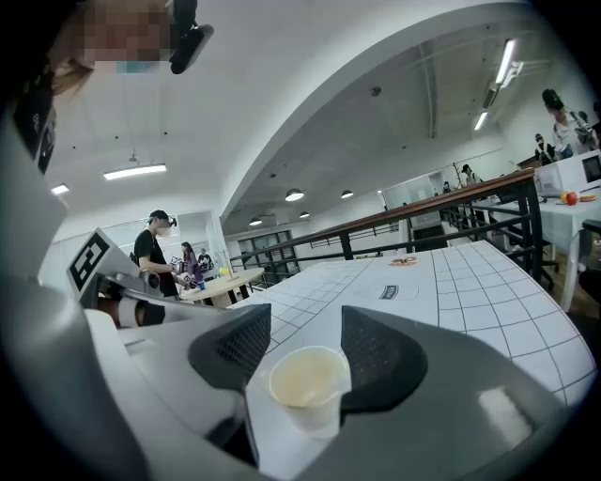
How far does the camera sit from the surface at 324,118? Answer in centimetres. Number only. 229.3
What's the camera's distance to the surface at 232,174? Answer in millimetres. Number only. 2367
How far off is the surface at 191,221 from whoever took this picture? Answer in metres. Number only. 3.010
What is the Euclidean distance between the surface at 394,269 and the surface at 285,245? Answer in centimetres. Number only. 120.7
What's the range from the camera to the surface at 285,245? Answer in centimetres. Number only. 156.7
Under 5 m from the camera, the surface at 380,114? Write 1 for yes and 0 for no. 1
